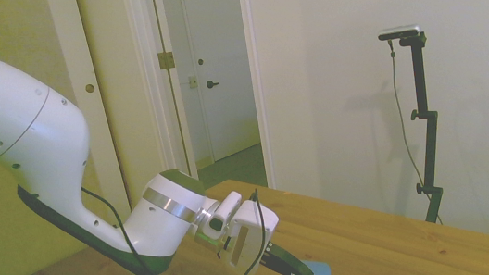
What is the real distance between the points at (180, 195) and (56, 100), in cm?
22.8
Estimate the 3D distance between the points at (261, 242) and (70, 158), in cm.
33.3
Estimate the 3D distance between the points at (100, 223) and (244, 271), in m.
0.308
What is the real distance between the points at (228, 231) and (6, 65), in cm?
40.5
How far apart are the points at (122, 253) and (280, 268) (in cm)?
28.0
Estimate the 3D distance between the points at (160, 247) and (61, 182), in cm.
18.4
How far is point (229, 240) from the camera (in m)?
0.668
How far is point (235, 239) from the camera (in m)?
0.676
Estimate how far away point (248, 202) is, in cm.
64.6
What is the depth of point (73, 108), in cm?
46.9
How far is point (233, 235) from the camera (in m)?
0.666
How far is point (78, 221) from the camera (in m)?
0.496
